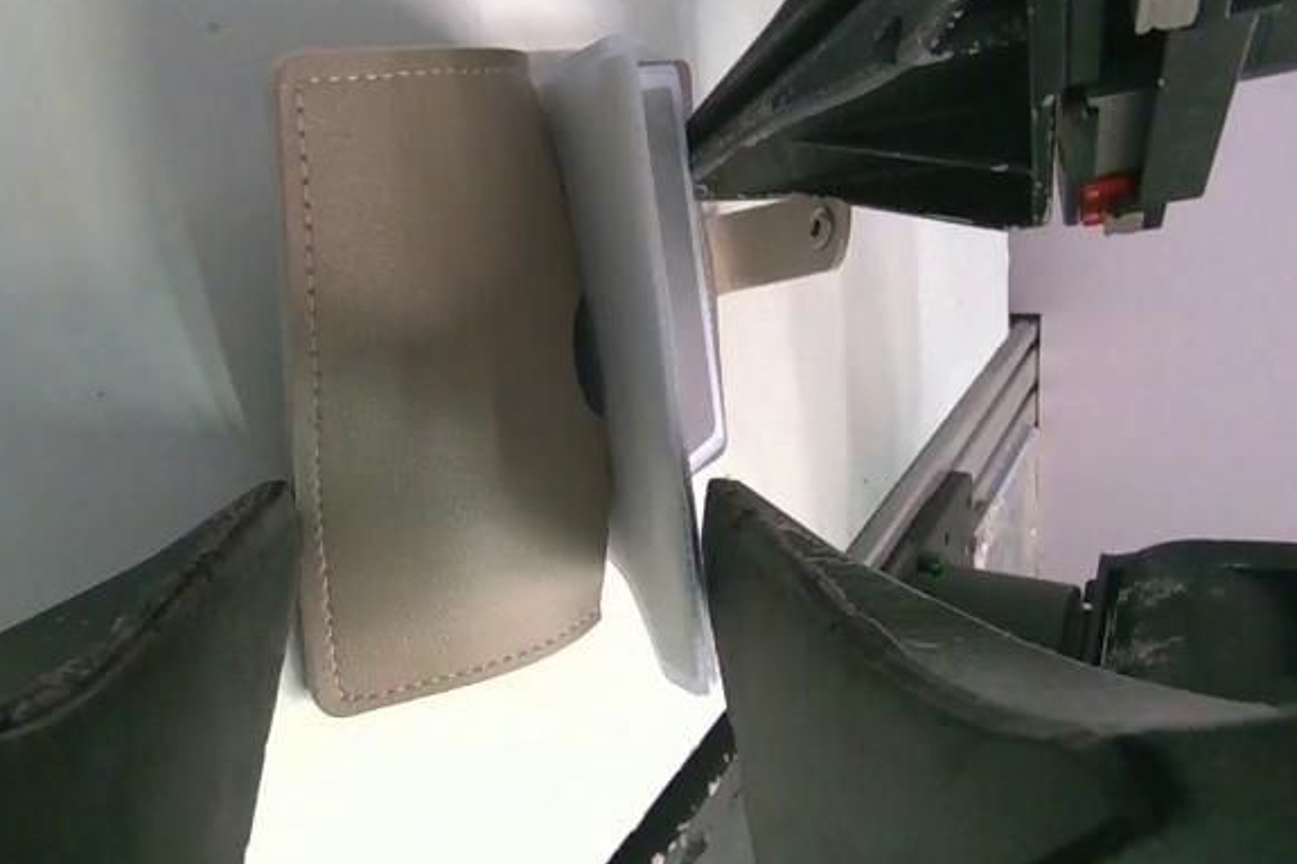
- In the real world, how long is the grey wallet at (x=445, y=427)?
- Around 9.7 cm, longest side.
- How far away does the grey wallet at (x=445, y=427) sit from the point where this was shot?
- 14.6 cm or so.
